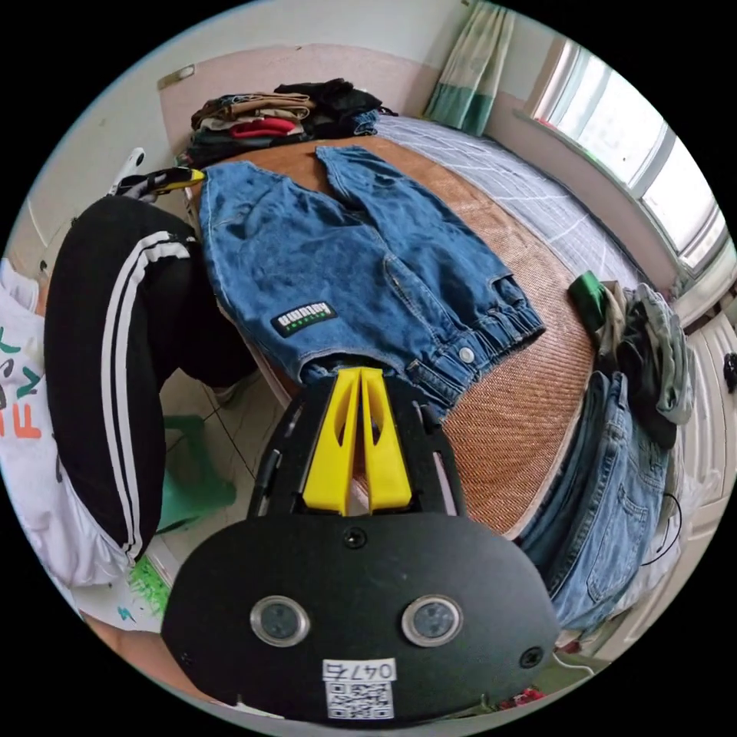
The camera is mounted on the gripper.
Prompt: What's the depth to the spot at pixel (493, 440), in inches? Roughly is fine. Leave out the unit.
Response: 9

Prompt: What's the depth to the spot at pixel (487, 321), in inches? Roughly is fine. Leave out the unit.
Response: 10

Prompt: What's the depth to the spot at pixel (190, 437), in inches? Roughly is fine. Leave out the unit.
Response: 26

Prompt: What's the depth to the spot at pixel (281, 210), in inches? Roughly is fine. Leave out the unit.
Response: 11

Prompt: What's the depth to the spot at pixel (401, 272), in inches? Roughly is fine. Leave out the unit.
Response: 11

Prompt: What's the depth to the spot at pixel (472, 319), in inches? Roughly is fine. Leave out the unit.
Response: 11

